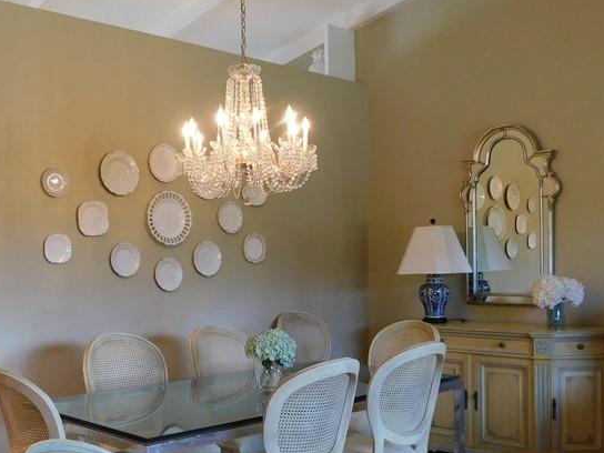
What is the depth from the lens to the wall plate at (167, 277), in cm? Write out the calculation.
Edges: (168, 256), (168, 292)
True size across the line of sight: about 22.0 cm
Size in pixels = 292 - 256 = 36 px
Focal length: about 750 px
Distance = focal length * true size / size in pixels = 750 * 22.0 / 36 = 458.3 cm
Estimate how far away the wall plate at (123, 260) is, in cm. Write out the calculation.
Edges: (125, 242), (125, 278)
True size across the line of sight: about 21.2 cm
Size in pixels = 278 - 242 = 36 px
Distance = focal length * true size / size in pixels = 750 * 21.2 / 36 = 441.7 cm
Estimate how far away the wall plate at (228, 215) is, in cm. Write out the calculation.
Edges: (230, 201), (230, 234)
True size across the line of sight: about 22.1 cm
Size in pixels = 234 - 201 = 33 px
Distance = focal length * true size / size in pixels = 750 * 22.1 / 33 = 502.3 cm
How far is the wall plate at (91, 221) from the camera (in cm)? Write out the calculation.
Edges: (93, 200), (93, 237)
True size across the line of sight: about 21.0 cm
Size in pixels = 237 - 200 = 37 px
Distance = focal length * true size / size in pixels = 750 * 21.0 / 37 = 425.7 cm
